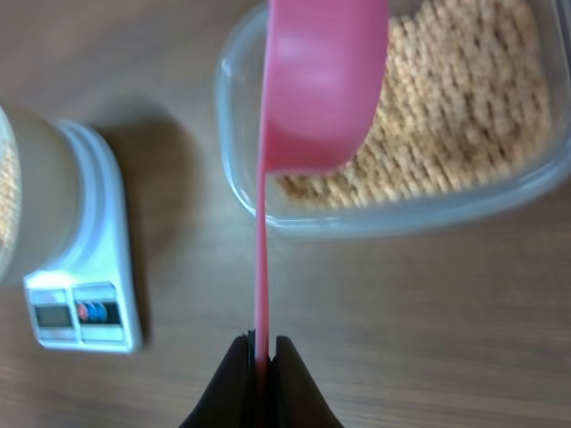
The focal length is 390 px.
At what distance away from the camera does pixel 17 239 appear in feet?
0.85

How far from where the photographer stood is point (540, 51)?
169 mm

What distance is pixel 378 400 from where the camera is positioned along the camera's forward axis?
0.790 ft

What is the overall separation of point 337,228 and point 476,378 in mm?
121

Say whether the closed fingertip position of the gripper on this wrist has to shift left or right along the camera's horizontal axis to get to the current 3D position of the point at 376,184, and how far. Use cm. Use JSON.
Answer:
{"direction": "right", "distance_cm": 5.4}

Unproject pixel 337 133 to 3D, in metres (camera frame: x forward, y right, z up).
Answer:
(0.105, 0.014, 0.022)

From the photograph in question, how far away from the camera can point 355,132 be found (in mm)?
105

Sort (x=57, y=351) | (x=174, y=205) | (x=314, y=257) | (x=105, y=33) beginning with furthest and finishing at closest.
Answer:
(x=57, y=351), (x=105, y=33), (x=174, y=205), (x=314, y=257)

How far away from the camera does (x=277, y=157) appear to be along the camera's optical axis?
10.9 centimetres

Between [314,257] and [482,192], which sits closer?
[482,192]

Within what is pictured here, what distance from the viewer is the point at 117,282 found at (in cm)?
32.5

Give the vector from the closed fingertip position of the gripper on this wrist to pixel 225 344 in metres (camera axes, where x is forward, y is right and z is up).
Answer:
(0.201, -0.041, -0.066)

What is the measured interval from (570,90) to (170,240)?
27.7 centimetres

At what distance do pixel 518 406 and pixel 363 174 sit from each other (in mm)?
146

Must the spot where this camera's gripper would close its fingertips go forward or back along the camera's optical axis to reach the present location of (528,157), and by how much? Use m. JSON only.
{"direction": "forward", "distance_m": 0.076}

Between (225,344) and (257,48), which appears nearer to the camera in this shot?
(257,48)

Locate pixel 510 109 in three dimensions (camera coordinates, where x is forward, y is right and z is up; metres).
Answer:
(0.177, 0.101, 0.047)

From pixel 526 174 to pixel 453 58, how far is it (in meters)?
0.07

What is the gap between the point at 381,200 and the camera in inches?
7.96

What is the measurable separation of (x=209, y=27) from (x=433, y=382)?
29.8cm

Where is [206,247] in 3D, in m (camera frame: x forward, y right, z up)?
(0.305, -0.063, -0.027)

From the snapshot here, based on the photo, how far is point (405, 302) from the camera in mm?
234

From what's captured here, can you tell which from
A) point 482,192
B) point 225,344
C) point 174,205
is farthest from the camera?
point 174,205

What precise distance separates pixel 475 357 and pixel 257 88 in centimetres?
19.2

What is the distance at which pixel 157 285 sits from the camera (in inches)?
12.98

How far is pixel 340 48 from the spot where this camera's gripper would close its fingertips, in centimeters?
7.9

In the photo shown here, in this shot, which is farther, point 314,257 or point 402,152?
point 314,257
